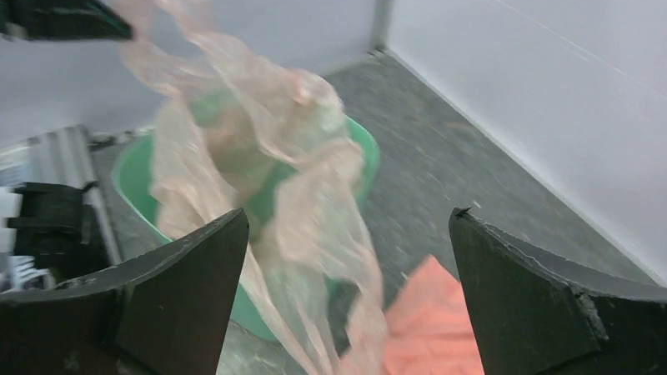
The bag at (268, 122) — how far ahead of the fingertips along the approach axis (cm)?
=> 17.5cm
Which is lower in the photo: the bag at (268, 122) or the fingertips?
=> the fingertips
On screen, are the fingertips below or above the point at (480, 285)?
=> above
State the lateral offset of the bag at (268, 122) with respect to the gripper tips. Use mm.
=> 78mm left
